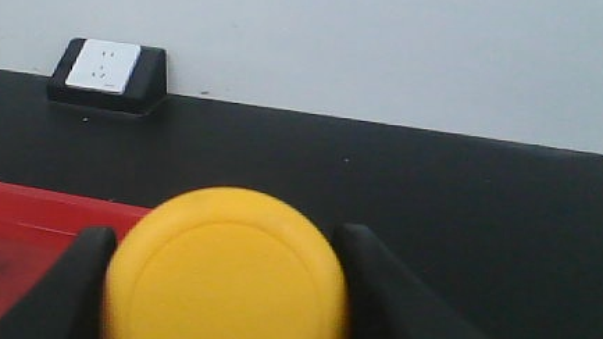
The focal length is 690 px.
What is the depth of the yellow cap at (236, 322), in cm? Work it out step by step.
Physical span ≈ 3.6 cm
Opposite edges: (104, 322), (346, 322)
Span in pixels = 346 - 104 = 242 px
Depth = focal length · physical span / span in pixels = 690 · 3.6 / 242 = 10.3 cm
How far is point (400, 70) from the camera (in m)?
0.902
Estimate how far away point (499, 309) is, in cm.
58.2
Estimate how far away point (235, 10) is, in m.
0.939
